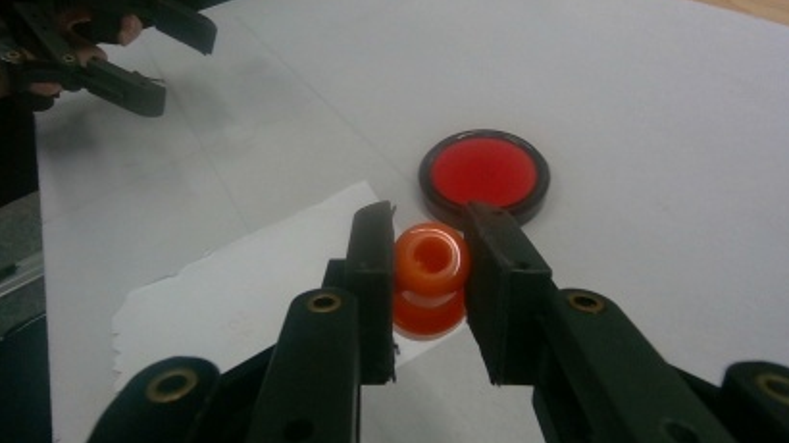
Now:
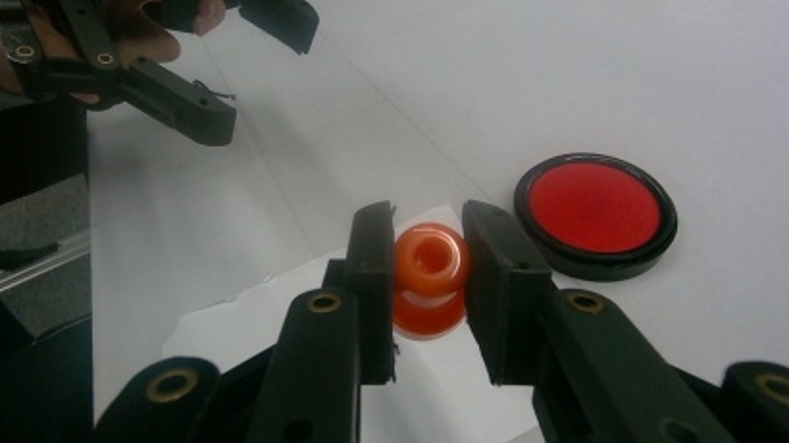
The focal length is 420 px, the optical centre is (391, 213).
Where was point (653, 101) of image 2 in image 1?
[545, 83]
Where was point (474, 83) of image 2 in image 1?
[395, 76]
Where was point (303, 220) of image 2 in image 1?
[239, 203]
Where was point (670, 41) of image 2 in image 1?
[565, 32]
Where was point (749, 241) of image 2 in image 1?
[609, 193]
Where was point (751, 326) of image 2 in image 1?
[602, 257]
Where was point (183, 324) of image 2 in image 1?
[131, 298]
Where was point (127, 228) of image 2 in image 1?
[78, 222]
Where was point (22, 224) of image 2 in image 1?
out of view
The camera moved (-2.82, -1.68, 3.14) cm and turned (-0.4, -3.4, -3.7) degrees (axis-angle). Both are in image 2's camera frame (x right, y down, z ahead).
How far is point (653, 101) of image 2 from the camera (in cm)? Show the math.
Same point in image 1: (545, 83)
Lens distortion: small
Corrected for the turn = (545, 83) rotated by (0.4, 3.4, 3.7) degrees = (583, 88)
Disparity in x = 583 - 653 = -70 px
Pixels from centre = 583 - 391 = 192 px
Depth = (focal length × move right - pixels from centre × move ahead) / disparity = (420 × (-2.82) - 192 × 3.14) / (-70) = (-1184.4 - 602.88) / (-70) = -1787.28 / (-70) = 25.5 cm
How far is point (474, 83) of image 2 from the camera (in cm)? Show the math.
Same point in image 1: (395, 76)
Lens distortion: small
Corrected for the turn = (395, 76) rotated by (0.4, 3.4, 3.7) degrees = (429, 74)
Disparity in x = 429 - 474 = -45 px
Pixels from centre = 429 - 391 = 38 px
Depth = (focal length × move right - pixels from centre × move ahead) / disparity = (420 × (-2.82) - 38 × 3.14) / (-45) = (-1184.4 - 119.32) / (-45) = -1303.72 / (-45) = 29.0 cm
